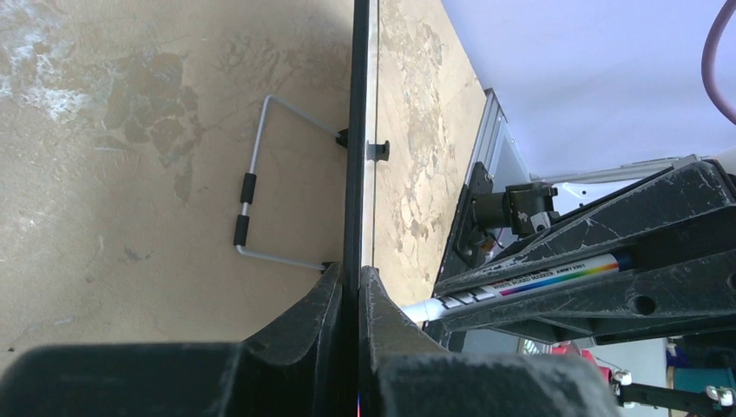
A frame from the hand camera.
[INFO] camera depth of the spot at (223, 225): 311 millimetres
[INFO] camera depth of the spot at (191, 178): 293 millimetres
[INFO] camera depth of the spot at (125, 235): 254 millimetres
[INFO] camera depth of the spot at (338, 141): 425 millimetres
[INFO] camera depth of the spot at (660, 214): 153 millimetres
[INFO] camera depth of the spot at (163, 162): 278 millimetres
